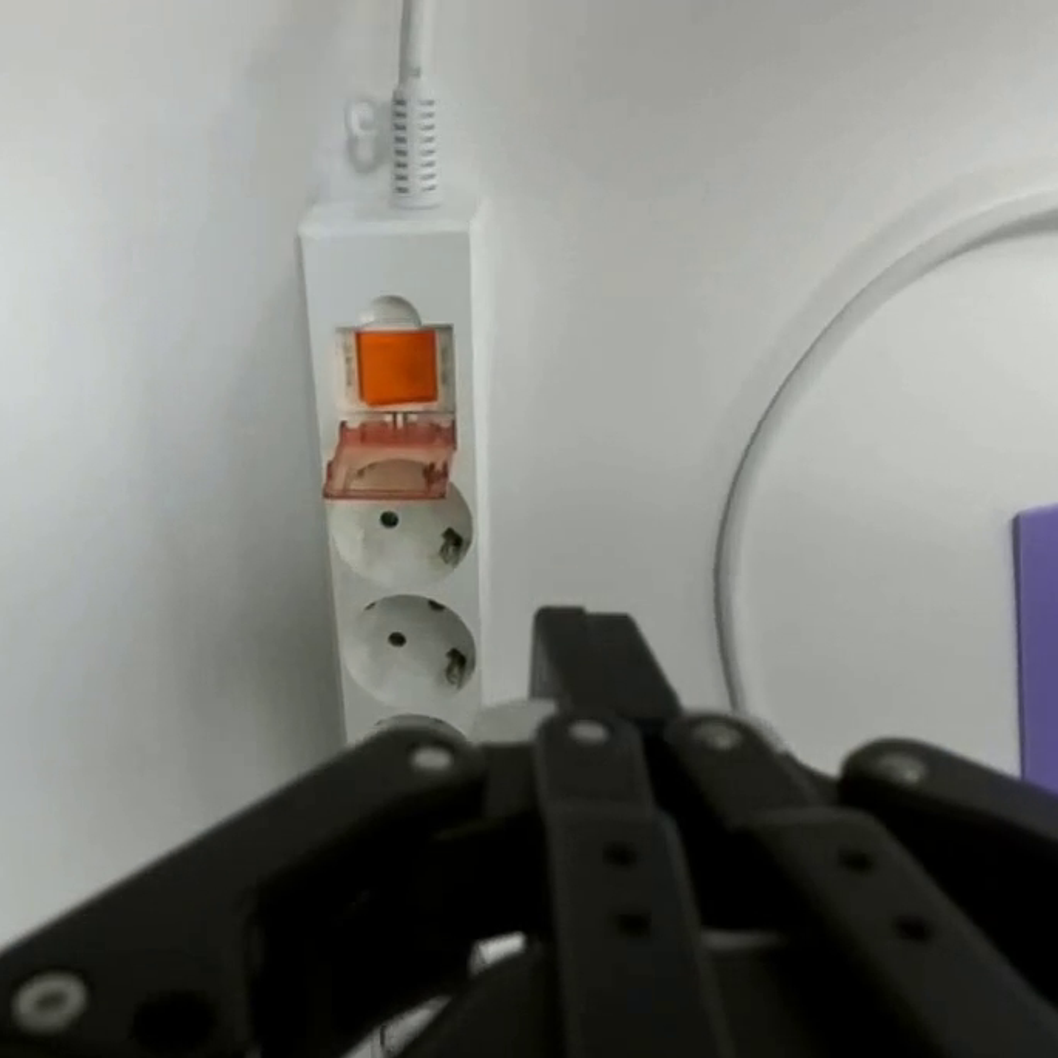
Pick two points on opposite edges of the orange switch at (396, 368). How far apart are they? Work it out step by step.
Real size ≈ 2.1 cm
Opposite edges: (357, 368), (437, 368)
Size in pixels = 437 − 357 = 80 px
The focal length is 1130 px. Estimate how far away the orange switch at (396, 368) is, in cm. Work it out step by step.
Depth = focal length × real size ÷ size in pixels = 1130 × 2.1 ÷ 80 = 29.7 cm
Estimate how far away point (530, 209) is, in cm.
31.5
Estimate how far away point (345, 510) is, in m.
0.33
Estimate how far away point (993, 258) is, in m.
0.30
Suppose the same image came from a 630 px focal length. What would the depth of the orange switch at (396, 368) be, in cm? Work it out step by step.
Depth = focal length × real size ÷ size in pixels = 630 × 2.1 ÷ 80 = 16.5 cm
